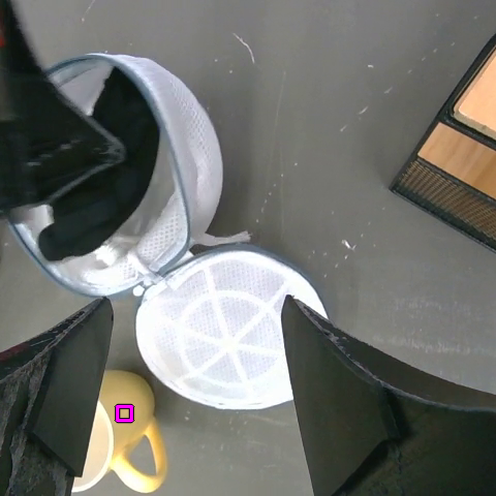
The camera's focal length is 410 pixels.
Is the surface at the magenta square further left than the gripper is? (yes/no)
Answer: yes
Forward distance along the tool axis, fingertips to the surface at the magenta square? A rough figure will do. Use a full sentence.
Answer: To be level with the surface at the magenta square, the gripper must still advance 1 inch.
